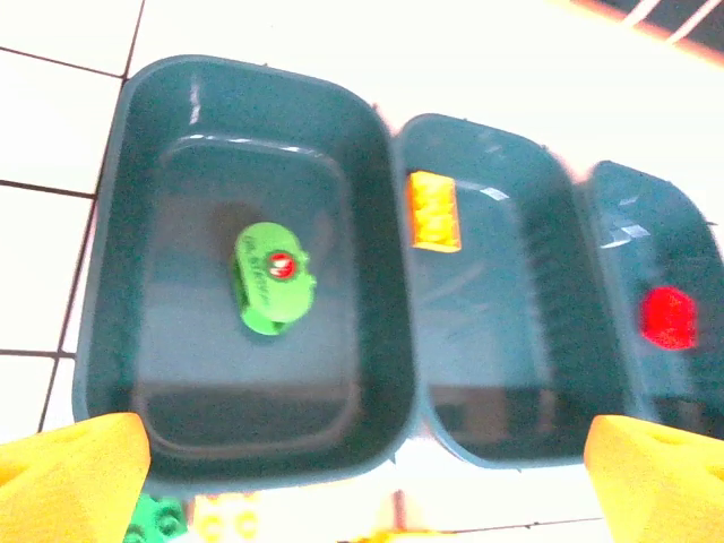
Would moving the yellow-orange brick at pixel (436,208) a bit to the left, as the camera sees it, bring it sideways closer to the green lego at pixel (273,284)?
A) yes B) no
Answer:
A) yes
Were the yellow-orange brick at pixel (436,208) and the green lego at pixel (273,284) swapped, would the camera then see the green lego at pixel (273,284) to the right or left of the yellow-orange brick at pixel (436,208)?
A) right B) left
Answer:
A) right
